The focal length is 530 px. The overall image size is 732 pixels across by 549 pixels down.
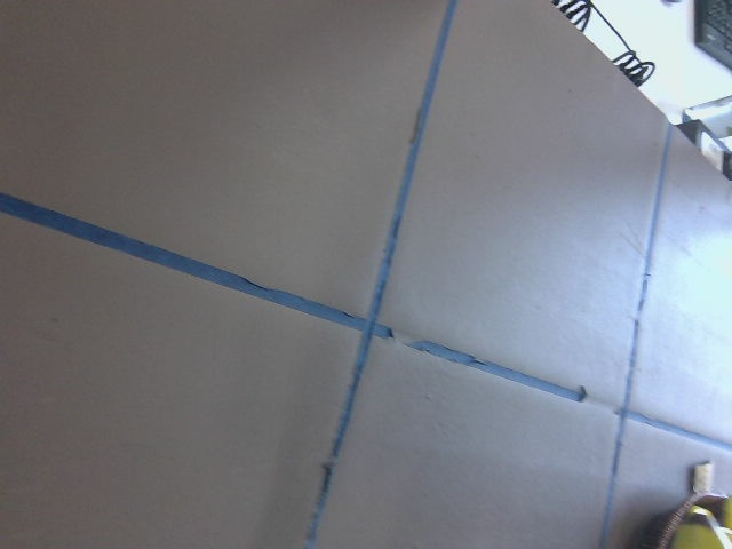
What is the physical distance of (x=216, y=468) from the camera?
34.7cm

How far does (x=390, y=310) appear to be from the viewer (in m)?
0.435

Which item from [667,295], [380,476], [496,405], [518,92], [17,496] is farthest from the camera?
[667,295]

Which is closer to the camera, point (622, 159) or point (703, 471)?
point (622, 159)

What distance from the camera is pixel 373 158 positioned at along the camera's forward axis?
431 millimetres

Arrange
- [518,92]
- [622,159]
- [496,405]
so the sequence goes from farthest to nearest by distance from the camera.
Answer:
[622,159]
[518,92]
[496,405]

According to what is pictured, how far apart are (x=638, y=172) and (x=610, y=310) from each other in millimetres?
188

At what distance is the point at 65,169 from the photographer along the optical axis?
0.303 meters

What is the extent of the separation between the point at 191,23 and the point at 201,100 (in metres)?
0.050

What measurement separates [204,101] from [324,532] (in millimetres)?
316

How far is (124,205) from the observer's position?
32.1cm

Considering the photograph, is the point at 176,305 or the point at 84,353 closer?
the point at 84,353

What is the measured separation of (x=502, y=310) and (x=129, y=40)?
0.379 metres

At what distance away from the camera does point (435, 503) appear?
0.456 meters

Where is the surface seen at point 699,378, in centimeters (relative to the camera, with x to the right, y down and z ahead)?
(47.3, 14.3, 75.4)

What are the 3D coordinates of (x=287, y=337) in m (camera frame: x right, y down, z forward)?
(-0.056, 0.043, 0.380)

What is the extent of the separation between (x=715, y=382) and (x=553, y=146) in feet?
1.579

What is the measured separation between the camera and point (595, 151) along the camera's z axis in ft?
2.025

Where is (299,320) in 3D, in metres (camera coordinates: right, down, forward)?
(-0.049, 0.031, 0.386)

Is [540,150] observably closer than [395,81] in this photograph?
No

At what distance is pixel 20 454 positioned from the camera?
0.936 feet

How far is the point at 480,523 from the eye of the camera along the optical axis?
19.20 inches

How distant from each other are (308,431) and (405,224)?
0.184 meters
